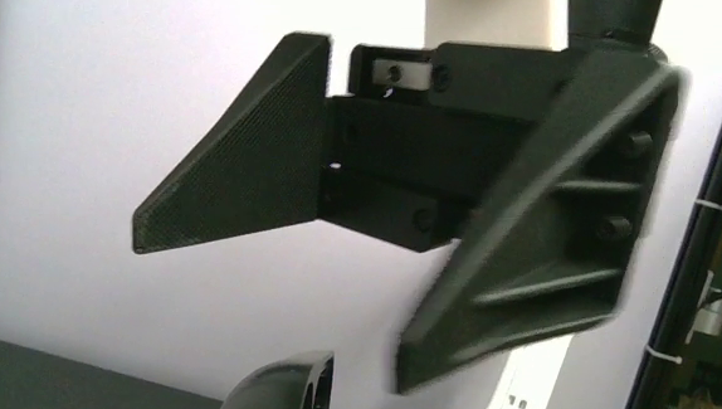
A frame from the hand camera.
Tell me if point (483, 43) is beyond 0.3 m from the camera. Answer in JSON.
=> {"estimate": false}
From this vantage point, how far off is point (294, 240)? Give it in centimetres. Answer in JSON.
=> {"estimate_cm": 73.7}
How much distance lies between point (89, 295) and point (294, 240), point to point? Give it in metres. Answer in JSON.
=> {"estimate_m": 0.308}
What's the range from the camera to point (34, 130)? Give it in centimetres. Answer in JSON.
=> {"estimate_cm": 76.5}
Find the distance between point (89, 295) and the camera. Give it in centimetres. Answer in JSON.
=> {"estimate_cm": 77.6}
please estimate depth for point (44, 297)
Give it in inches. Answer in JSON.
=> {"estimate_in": 30.9}
